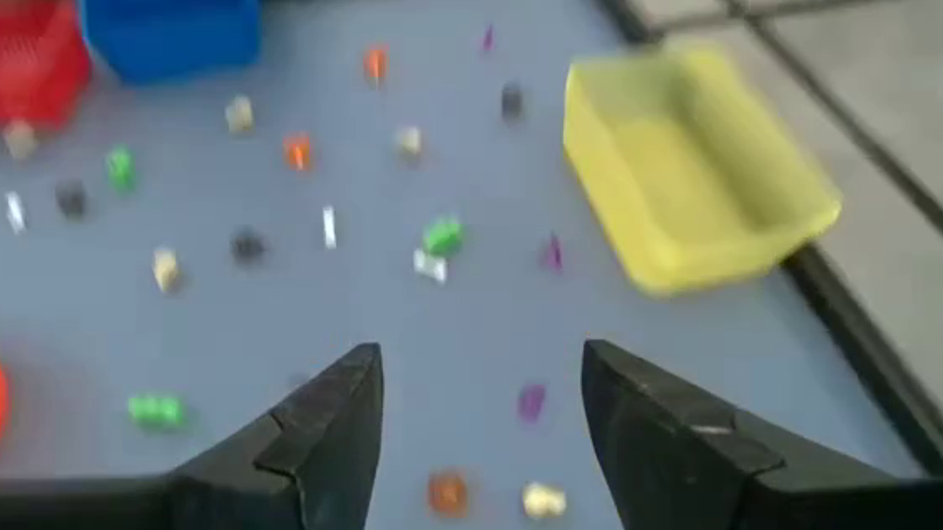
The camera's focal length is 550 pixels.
Query: Does the orange bead at (298, 142) appear on the right-hand side relative to the gripper?
Result: No
Query: How much farther forward along the gripper's pointing direction is the orange bead at (298, 142) than the fingertips? A rough figure will do. Write numbers in words.
Result: Thirty-nine centimetres
Query: How far in front of the end effector tip, along its axis, is the yellow tray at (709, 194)? A rough figure will do. Write numbers in words.
Result: Thirty-four centimetres
Query: For the gripper to line up with the purple bead at (532, 398), what vertical move in the gripper frame is needed? A rough figure will do. Write numbers in words.
Result: Down fourteen centimetres
Query: How far is the yellow tray laterally from where the fingertips are? A rough figure will do. Write numbers in words.
Result: Right twenty-two centimetres
Query: Is the gripper currently to the right of the purple bead at (532, 398), so that it must move left?
Result: No
